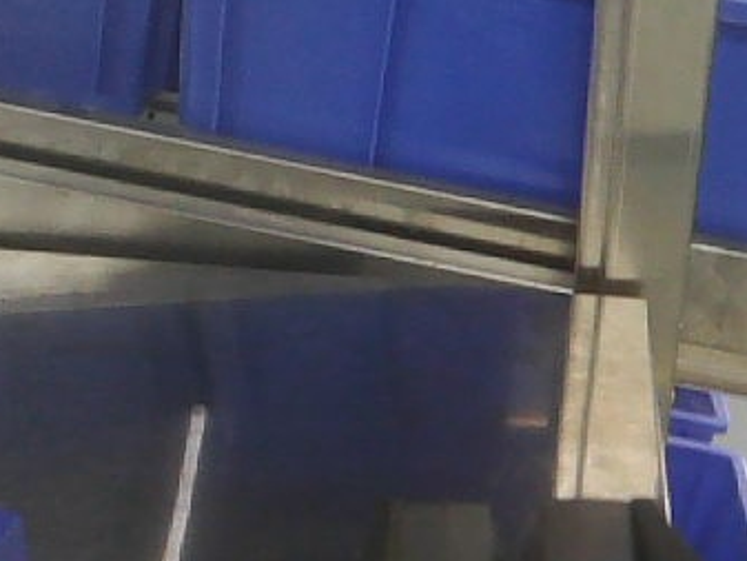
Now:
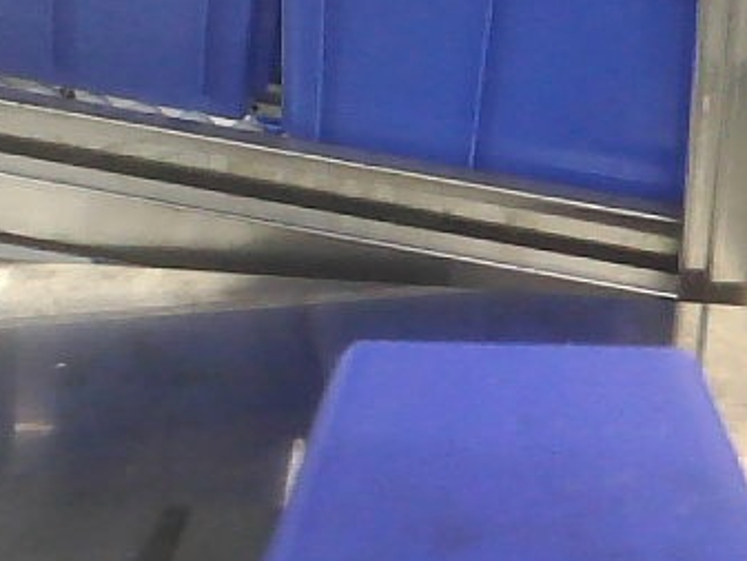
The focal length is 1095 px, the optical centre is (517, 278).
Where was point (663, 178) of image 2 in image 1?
[562, 183]
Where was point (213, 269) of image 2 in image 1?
[101, 254]
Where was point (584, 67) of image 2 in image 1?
[484, 69]
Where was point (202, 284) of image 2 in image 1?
[88, 267]
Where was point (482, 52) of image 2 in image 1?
[384, 50]
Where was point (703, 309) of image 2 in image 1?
[598, 300]
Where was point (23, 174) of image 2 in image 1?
out of view
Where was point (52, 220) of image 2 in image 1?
out of view
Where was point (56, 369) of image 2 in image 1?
out of view
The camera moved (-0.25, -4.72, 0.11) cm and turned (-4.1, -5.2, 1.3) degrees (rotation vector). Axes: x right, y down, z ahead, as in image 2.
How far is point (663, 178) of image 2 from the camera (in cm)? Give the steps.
In image 1: (562, 183)
Lens distortion: small
Without the rotation = (562, 183) rotated by (4.1, 5.2, -1.3) degrees = (660, 100)
Disparity in y = 100 − 178 = -78 px
Pixels from centre = 100 − 278 = -178 px
Depth = (focal length × move down − pixels from centre × move ahead) / disparity = (1095 × (-4.72) − (-178) × 0.11) / (-78) = (-5168.4 − (-19.58)) / (-78) = -5148.82 / (-78) = 66.0 cm
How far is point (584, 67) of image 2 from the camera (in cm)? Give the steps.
In image 1: (484, 69)
Lens distortion: small
Without the rotation = (484, 69) rotated by (4.1, 5.2, -1.3) degrees = (578, -14)
Disparity in y = -14 − 67 = -81 px
Pixels from centre = -14 − 278 = -292 px
Depth = (focal length × move down − pixels from centre × move ahead) / disparity = (1095 × (-4.72) − (-292) × 0.11) / (-81) = (-5168.4 − (-32.12)) / (-81) = -5136.28 / (-81) = 63.4 cm
